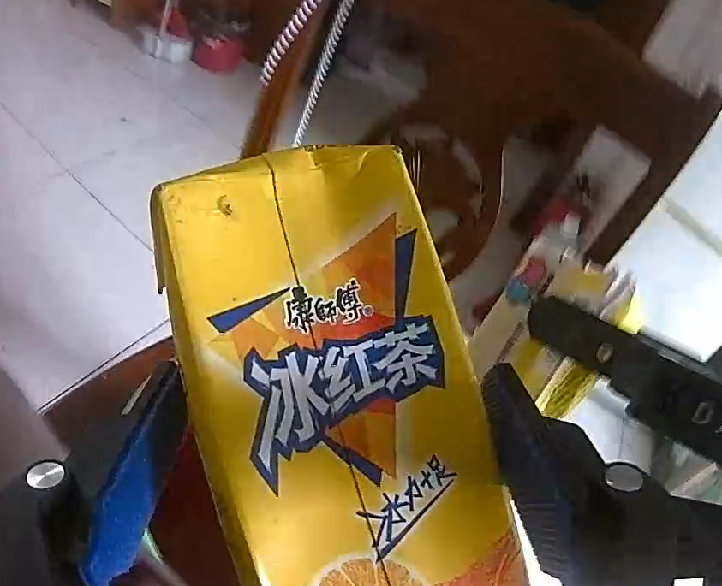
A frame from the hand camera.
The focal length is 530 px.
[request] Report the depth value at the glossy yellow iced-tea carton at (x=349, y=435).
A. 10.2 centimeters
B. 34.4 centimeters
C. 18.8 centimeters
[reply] A. 10.2 centimeters
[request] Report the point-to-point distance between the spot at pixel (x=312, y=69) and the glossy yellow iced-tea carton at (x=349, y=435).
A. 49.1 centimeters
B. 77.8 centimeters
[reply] A. 49.1 centimeters
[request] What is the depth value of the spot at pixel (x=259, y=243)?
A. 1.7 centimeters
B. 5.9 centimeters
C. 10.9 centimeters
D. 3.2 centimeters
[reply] C. 10.9 centimeters
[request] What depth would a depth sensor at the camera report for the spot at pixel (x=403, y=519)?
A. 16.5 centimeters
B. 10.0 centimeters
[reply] B. 10.0 centimeters
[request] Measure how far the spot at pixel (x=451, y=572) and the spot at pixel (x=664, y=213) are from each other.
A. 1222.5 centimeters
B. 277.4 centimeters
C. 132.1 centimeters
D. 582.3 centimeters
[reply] C. 132.1 centimeters
